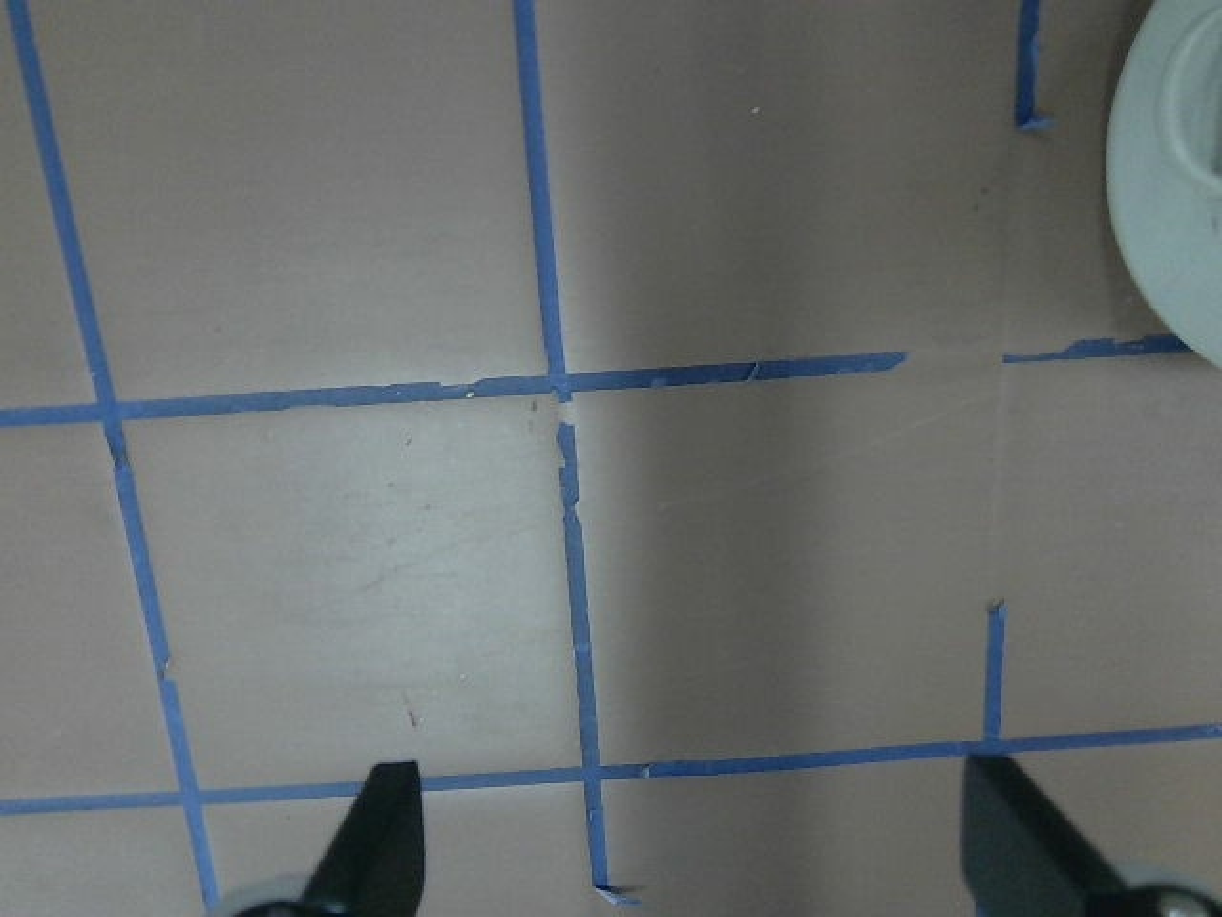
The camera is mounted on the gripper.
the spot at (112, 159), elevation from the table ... 0.0 inches
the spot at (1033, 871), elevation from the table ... 14.4 inches
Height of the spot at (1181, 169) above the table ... 0.8 inches
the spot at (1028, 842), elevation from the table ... 14.3 inches
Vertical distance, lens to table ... 18.2 inches
